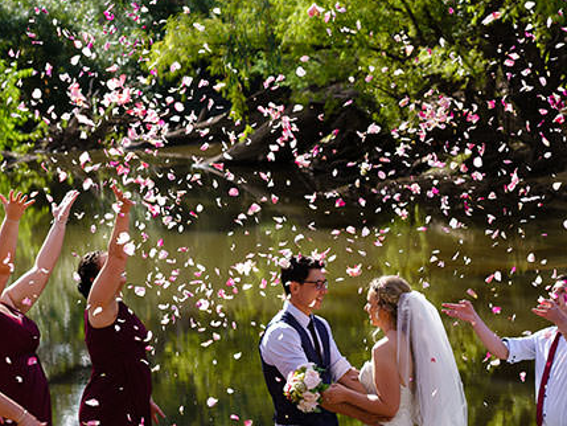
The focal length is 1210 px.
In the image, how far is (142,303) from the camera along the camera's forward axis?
730 inches

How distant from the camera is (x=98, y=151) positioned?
110 ft

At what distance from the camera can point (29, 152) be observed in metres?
35.1

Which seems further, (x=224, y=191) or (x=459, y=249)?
(x=224, y=191)

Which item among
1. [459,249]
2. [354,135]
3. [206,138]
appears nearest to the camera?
[459,249]

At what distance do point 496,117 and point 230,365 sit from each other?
12.9 metres

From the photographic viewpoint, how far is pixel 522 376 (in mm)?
12505

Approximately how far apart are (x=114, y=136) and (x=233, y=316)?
917cm

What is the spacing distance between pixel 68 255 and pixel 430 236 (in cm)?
752

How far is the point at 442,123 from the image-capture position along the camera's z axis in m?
14.0

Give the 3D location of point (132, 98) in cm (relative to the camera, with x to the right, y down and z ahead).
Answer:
(-104, -79, 854)

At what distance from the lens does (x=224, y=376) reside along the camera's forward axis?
45.9 ft

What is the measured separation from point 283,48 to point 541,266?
961 cm

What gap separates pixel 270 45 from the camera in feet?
93.5

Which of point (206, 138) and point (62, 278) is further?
point (206, 138)

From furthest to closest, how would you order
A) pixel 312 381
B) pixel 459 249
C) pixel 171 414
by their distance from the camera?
pixel 459 249 > pixel 171 414 > pixel 312 381

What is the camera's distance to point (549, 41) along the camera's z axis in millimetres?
25448

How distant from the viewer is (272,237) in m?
26.5

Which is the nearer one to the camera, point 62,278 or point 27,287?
point 27,287

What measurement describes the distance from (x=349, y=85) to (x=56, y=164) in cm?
758

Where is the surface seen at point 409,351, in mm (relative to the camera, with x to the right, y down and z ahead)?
(674, 742, 6423)

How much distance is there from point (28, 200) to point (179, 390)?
6.33 m

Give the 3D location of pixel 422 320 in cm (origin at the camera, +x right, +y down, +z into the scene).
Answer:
(75, 58, 644)
